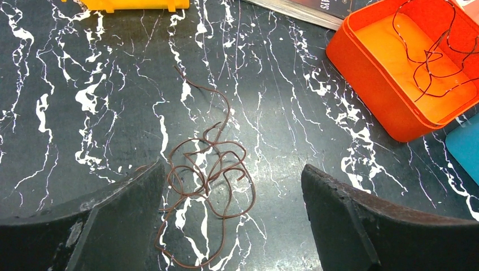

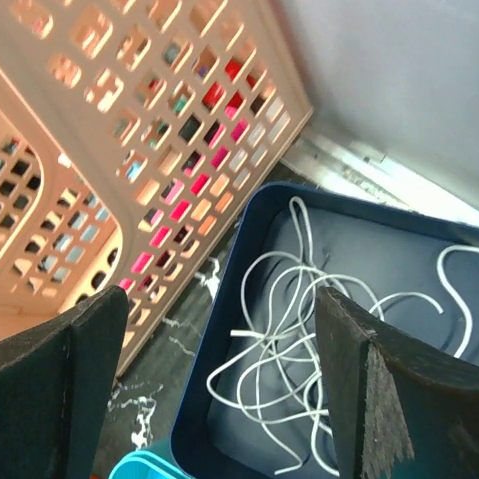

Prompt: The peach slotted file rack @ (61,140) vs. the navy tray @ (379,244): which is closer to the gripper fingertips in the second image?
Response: The peach slotted file rack.

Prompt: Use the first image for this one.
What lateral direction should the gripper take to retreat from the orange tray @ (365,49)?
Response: Left.

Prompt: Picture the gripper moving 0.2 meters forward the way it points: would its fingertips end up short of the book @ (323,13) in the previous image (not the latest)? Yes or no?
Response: Yes.

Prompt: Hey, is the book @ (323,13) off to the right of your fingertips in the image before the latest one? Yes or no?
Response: Yes.

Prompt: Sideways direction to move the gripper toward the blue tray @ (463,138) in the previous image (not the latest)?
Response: Right.

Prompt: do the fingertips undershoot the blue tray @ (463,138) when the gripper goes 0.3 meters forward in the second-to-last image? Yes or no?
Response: No.

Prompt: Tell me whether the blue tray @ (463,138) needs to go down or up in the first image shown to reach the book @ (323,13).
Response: Up.

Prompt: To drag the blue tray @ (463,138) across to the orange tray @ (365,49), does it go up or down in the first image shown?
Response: Up.

